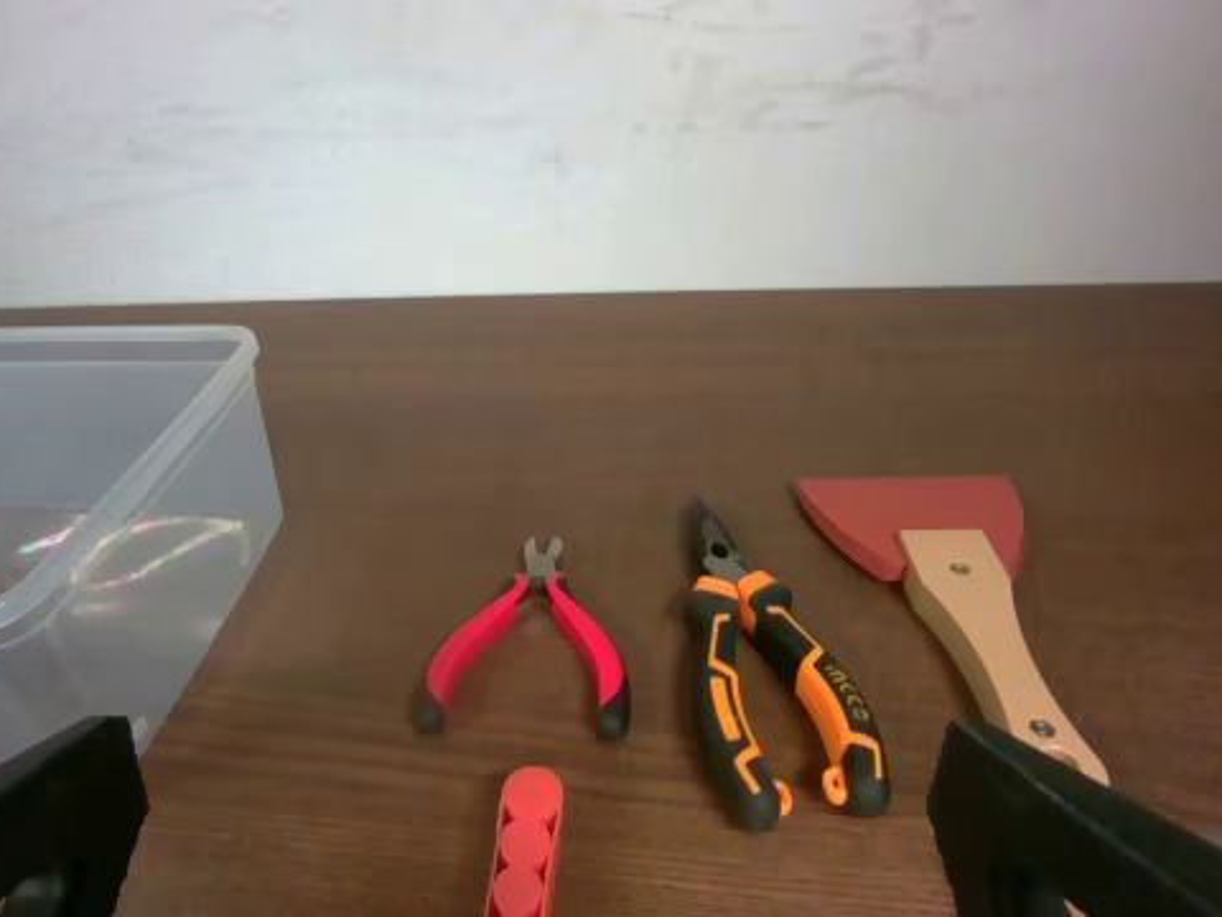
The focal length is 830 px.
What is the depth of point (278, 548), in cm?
39.9
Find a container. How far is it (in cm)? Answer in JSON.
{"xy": [1, 495], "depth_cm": 42.7}
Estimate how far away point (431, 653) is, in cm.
33.4
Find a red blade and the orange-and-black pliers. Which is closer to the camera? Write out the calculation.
Red blade: pixel (859, 508), depth ~ 37.0 cm
Orange-and-black pliers: pixel (742, 599), depth ~ 31.8 cm
Comparison: 31.8 < 37.0
Answer: orange-and-black pliers
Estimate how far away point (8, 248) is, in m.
0.684
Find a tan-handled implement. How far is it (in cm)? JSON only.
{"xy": [927, 531], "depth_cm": 34.3}
